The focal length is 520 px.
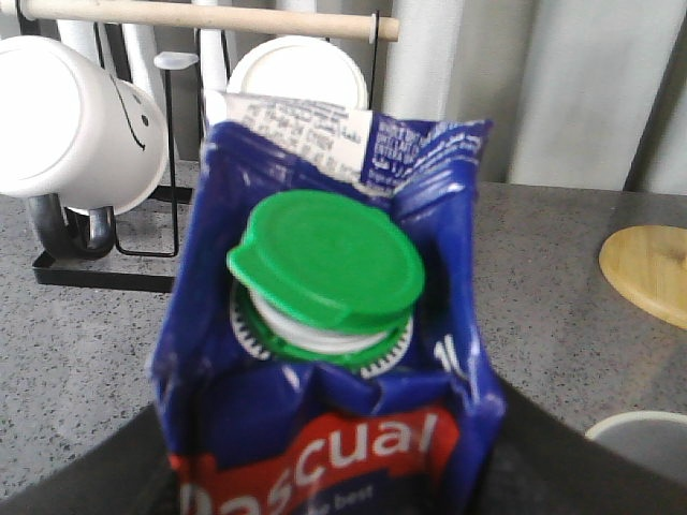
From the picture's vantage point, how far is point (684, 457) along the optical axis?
172 millimetres

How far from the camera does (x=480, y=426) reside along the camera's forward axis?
0.073 metres

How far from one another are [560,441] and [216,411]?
4.7cm

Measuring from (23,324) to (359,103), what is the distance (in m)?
0.249

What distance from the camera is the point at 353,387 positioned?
73 millimetres

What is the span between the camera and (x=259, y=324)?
0.250ft

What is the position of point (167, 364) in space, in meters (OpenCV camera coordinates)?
(-0.022, 0.016, 0.066)

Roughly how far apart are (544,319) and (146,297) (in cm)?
27.2

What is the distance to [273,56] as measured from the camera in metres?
0.281

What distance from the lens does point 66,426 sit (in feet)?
0.893

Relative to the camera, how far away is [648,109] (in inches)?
18.32

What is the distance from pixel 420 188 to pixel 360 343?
0.101 feet

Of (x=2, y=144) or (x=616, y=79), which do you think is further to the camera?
(x=616, y=79)

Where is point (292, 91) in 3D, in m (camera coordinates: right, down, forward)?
(-0.027, -0.075, 0.277)

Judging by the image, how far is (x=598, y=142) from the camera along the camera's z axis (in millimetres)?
494

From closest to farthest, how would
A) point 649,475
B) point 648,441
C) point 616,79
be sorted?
point 649,475
point 648,441
point 616,79

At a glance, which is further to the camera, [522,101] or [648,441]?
[522,101]

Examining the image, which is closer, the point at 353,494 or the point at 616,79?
the point at 353,494

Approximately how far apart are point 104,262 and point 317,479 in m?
0.334

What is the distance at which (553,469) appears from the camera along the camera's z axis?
67 mm

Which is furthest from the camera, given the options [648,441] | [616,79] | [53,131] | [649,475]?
[616,79]

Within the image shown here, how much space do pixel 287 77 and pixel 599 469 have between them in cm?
24.7

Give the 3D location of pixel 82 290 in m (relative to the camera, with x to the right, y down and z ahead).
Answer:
(-0.178, 0.038, 0.361)
